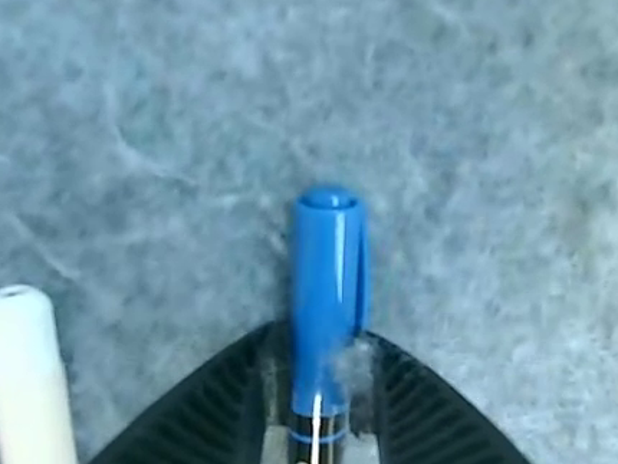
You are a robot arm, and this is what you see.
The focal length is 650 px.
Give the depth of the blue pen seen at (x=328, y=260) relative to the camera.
109 mm
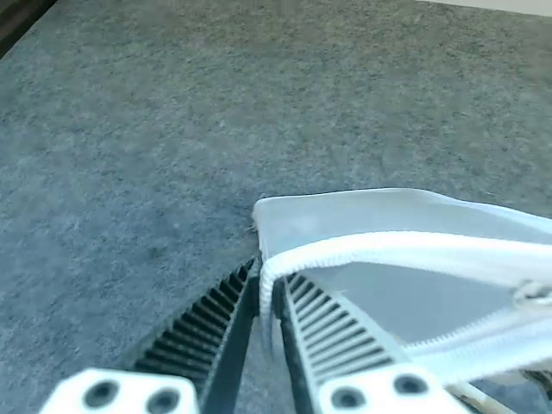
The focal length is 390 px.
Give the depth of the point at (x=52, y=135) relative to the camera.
360 mm
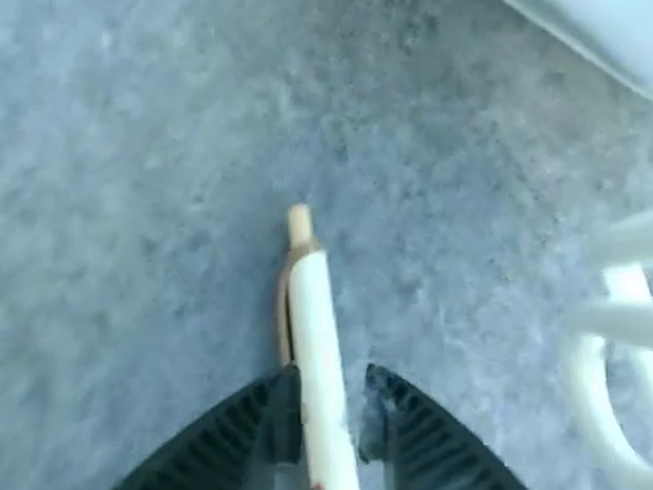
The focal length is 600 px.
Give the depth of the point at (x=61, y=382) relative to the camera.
135 mm
